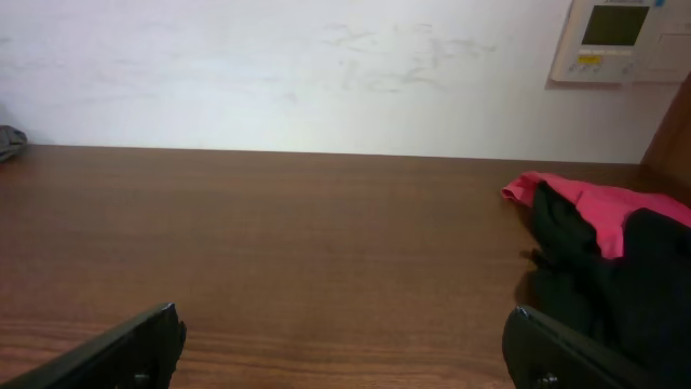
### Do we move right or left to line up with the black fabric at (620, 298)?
That's right.

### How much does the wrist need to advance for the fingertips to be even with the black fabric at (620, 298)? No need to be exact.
About 0.16 metres, forward only.

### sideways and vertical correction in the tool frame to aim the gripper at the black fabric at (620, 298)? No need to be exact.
Move 0.24 metres to the right and 0.13 metres down.

